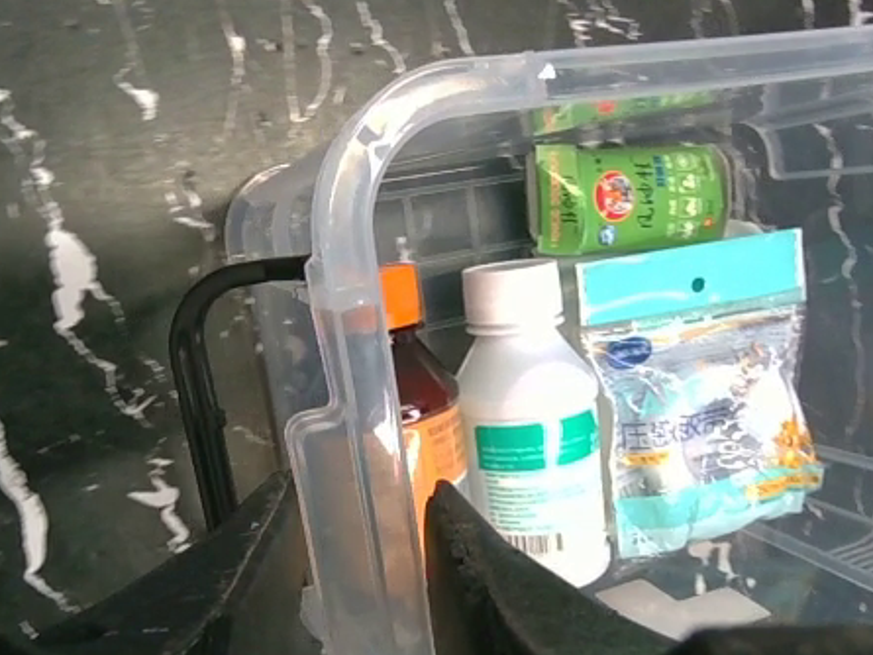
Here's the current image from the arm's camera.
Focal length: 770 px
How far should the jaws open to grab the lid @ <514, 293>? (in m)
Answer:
0.019 metres.
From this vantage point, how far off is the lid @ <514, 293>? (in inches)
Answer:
8.5 inches.
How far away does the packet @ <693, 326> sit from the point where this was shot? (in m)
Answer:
0.243 metres.
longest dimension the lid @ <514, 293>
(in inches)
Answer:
1.1 inches.
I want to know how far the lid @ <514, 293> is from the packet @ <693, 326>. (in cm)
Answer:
6.8 centimetres.
